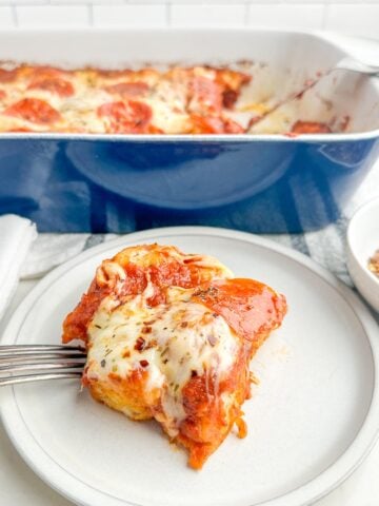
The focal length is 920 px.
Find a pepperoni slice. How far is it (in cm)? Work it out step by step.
Location: (244, 305)
Endpoints: (199, 290), (281, 317)
Size in pixels = sqrt((281 - 199)^2 + (317 - 290)^2) = 86 px
Physical size: about 4.3 cm
Depth = focal length * physical size / size in pixels = 920 * 4.3 / 86 = 46.0 cm
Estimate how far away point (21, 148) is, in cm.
51.6
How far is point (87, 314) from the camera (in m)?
0.47
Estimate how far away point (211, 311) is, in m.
0.44
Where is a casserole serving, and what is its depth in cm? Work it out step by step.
Location: (174, 341)
Endpoints: (104, 260), (245, 433)
Size in pixels = sqrt((245 - 104)^2 + (433 - 260)^2) = 223 px
Physical size: about 10.6 cm
Depth = focal length * physical size / size in pixels = 920 * 10.6 / 223 = 43.7 cm
